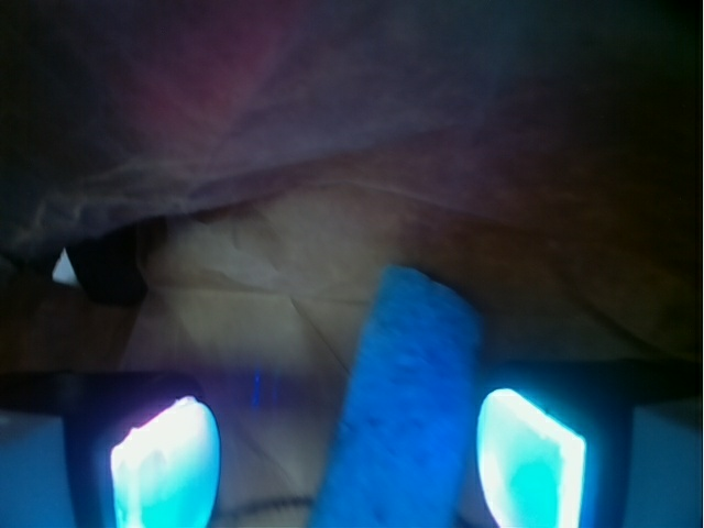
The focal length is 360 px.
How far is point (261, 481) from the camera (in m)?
0.09
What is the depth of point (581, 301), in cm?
9.0
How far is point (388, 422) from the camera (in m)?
0.07
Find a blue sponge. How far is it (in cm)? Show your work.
Position in the image: (404, 429)
Endpoints: (347, 393), (474, 429)
Apparent size = √((474 - 347)² + (429 - 393)²) = 132 px
Actual size ≈ 2.7 cm
Distance from the camera = focal length · actual size / apparent size = 360 · 2.7 / 132 = 7.4 cm
